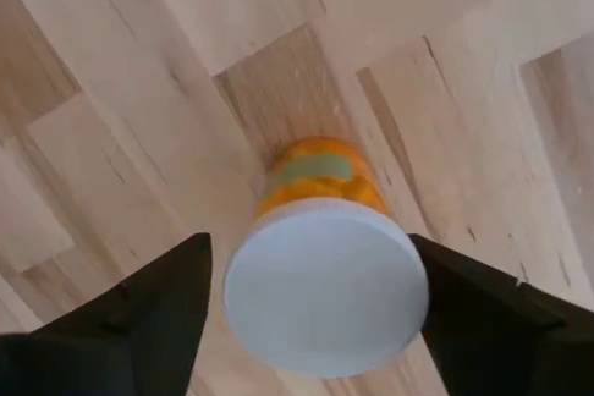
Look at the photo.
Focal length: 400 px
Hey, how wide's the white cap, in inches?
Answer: 1.7
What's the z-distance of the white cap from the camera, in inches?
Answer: 3.3
